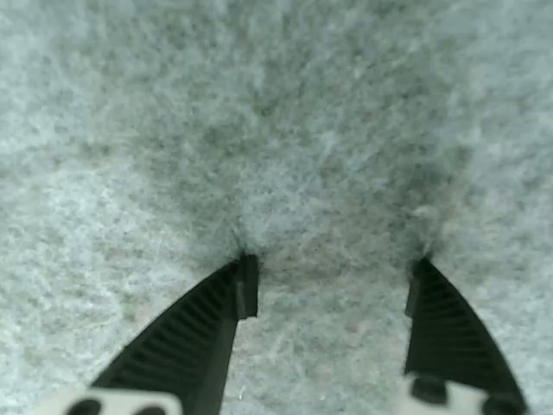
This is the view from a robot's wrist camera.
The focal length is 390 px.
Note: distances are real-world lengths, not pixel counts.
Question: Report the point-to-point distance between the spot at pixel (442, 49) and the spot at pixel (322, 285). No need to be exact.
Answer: around 8 centimeters

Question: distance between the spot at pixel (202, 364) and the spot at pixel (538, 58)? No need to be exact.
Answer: around 11 centimeters

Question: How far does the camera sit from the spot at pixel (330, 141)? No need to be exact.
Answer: around 10 centimeters

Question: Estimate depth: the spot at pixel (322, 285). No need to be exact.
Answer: around 13 centimeters

